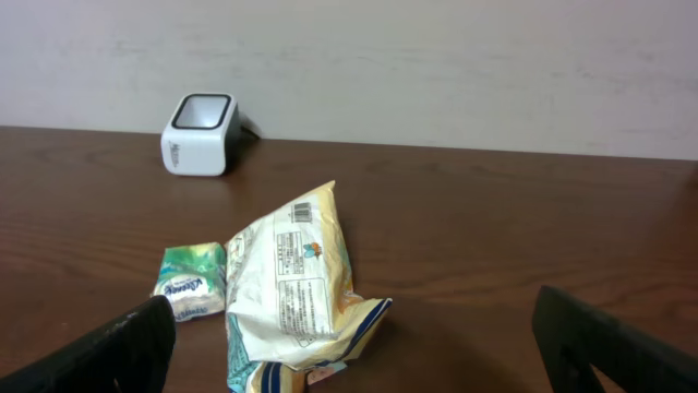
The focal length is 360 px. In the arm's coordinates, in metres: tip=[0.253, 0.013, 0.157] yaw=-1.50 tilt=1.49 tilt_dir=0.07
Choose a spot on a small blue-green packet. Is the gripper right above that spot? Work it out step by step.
Small blue-green packet: pixel (190, 284)
Where the gripper would land: below the picture
Error right in the picture: about -0.120 m
Error up in the picture: about 0.141 m
Picture right, in the arm's axes = (cos(yaw), sin(yaw)) = (cos(-1.50), sin(-1.50)) = (0.071, -0.997)
Picture up, in the arm's axes = (-sin(yaw), cos(yaw)) = (0.997, 0.071)
Move = error right * picture right + error up * picture up = -0.120 * (0.071, -0.997) + 0.141 * (0.997, 0.071) = (0.132, 0.130) m
Target = tip + move = (0.253, 0.013) + (0.132, 0.130) = (0.385, 0.143) m
Distance to move = sqrt(0.132^2 + 0.130^2) = 0.185 m
Lined up (within 0.02 m)? 0.185 >= 0.02, so no
